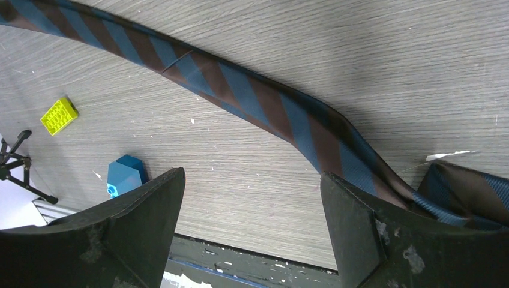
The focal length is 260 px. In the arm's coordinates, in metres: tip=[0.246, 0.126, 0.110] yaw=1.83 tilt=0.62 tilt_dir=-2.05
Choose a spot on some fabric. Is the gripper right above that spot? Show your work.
Fabric: pixel (460, 196)
Spot straight below the gripper: (298, 125)
Offset right in the picture ≈ 0.126 m
Offset up in the picture ≈ -0.039 m
Picture right, in the arm's axes = (cos(yaw), sin(yaw)) = (cos(1.83), sin(1.83)) = (-0.256, 0.967)
Picture up, in the arm's axes = (-sin(yaw), cos(yaw)) = (-0.967, -0.256)
Move = offset right × picture right + offset up × picture up = 0.126 × (-0.256, 0.967) + (-0.039) × (-0.967, -0.256) = (0.005, 0.132) m
New position = tip + move = (0.246, 0.126) + (0.005, 0.132) = (0.251, 0.258) m
Length of the move = √(0.005² + 0.132²) = 0.132 m
Lined up (within 0.02 m)? 0.132 ≥ 0.02, so no
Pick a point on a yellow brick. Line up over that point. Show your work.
Yellow brick: pixel (60, 114)
Spot straight below the gripper: (298, 125)
Offset right in the picture ≈ -0.378 m
Offset up in the picture ≈ -0.058 m (measured in the arm's xy plane; from this camera angle, the point appears above the landing spot)
Picture right, in the arm's axes = (cos(yaw), sin(yaw)) = (cos(1.83), sin(1.83)) = (-0.256, 0.967)
Picture up, in the arm's axes = (-sin(yaw), cos(yaw)) = (-0.967, -0.256)
Move = offset right × picture right + offset up × picture up = -0.378 × (-0.256, 0.967) + (-0.058) × (-0.967, -0.256) = (0.153, -0.351) m
New position = tip + move = (0.246, 0.126) + (0.153, -0.351) = (0.399, -0.225) m
Length of the move = √(0.153² + (-0.351)²) = 0.383 m
Lined up to begin with (within 0.02 m)? 0.383 ≥ 0.02, so no
